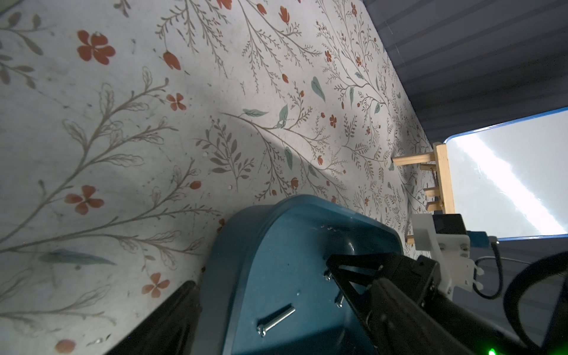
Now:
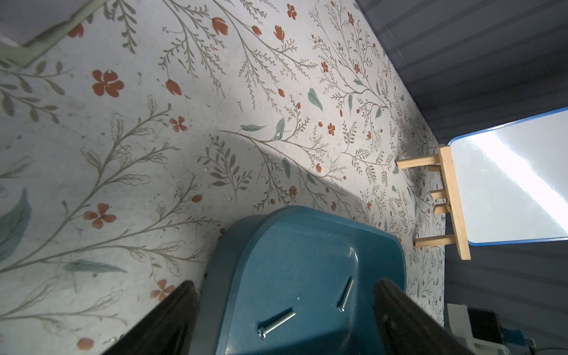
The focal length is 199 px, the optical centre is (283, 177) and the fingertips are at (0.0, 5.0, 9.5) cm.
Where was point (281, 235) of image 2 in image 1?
[282, 227]
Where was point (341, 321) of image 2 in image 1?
[338, 317]
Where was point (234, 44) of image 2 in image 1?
[238, 20]
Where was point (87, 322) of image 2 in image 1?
[68, 321]
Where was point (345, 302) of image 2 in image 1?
[342, 298]
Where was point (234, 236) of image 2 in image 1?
[238, 227]
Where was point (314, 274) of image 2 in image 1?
[314, 269]
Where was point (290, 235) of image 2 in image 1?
[291, 228]
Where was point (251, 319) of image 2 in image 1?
[250, 316]
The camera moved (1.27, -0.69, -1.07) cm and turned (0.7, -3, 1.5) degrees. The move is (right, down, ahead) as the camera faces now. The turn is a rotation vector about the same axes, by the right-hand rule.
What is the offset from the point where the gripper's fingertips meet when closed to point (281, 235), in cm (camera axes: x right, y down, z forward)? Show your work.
In image 1: (282, 227)
Lens distortion: small
Corrected for the turn = (282, 227) rotated by (-0.7, 3, -1.5) degrees = (294, 230)
Shift in x = 294 - 281 = 13 px
Pixels from centre = 294 - 283 = 11 px
Depth = (focal length · move right - pixels from centre · move ahead) / shift = (199 · 1.27 - 11 · (-1.07)) / 13 = (252.73 - (-11.77)) / 13 = 264.5 / 13 = 20.3 cm
Right of the camera ≈ -0.2 cm
Down from the camera ≈ 5.5 cm
From the fingertips = (right, down, depth) - fingertips = (-0.2, 5.5, 20.3) - (0.0, 5.0, 9.5) = (-0.2, 0.5, 10.8) cm
Between the fingers? no
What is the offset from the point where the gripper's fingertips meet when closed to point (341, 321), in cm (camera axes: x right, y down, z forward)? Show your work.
In image 1: (338, 317)
Lens distortion: small
Corrected for the turn = (338, 317) rotated by (-0.7, 3, -1.5) degrees = (354, 321)
Shift in x = 354 - 341 = 13 px
Pixels from centre = 354 - 283 = 71 px
Depth = (focal length · move right - pixels from centre · move ahead) / shift = (199 · 1.27 - 71 · (-1.07)) / 13 = (252.73 - (-75.97)) / 13 = 328.7 / 13 = 25.3 cm
Right of the camera ≈ 7.5 cm
Down from the camera ≈ 17.2 cm
From the fingertips = (right, down, depth) - fingertips = (7.5, 17.2, 25.3) - (0.0, 5.0, 9.5) = (7.5, 12.2, 15.8) cm
Between the fingers? no
